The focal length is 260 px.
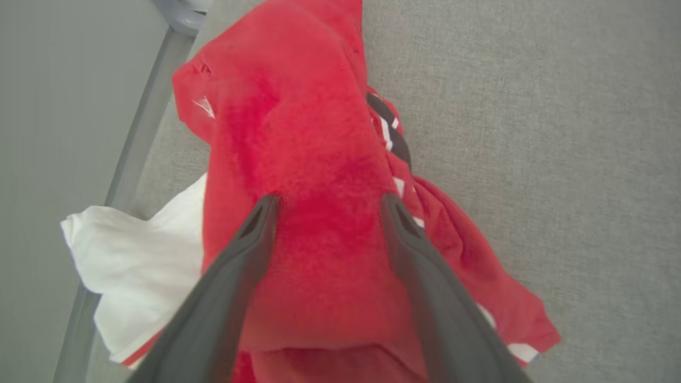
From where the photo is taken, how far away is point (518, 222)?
15.2cm

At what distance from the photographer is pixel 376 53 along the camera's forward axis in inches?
7.40

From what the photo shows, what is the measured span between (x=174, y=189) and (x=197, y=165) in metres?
0.023

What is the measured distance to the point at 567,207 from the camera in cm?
15.1

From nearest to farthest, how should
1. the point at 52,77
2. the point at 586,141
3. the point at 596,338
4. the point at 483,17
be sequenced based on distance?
the point at 596,338
the point at 586,141
the point at 483,17
the point at 52,77

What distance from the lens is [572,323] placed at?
0.451ft

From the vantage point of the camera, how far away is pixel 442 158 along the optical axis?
0.538ft

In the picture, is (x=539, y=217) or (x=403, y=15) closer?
(x=539, y=217)

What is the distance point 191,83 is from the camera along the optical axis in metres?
0.153

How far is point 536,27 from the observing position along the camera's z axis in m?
0.186

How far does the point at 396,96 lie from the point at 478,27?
8.6cm

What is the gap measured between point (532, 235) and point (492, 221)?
0.024 meters

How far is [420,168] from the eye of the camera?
0.536 feet

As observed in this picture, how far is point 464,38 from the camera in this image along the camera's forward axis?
186 mm

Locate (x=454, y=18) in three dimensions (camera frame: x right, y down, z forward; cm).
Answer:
(8.7, -12.4, 19.2)

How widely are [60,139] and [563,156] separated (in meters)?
0.595

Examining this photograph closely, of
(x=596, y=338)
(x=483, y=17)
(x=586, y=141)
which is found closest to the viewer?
(x=596, y=338)

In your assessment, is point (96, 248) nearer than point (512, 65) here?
Yes

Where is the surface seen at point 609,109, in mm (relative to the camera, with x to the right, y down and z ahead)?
(181, -49, 164)

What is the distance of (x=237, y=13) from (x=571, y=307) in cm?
31.7

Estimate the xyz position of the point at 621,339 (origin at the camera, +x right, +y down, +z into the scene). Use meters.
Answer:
(0.159, 0.088, 0.133)

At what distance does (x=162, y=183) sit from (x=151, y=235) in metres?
0.047

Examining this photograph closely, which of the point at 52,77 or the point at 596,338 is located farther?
the point at 52,77
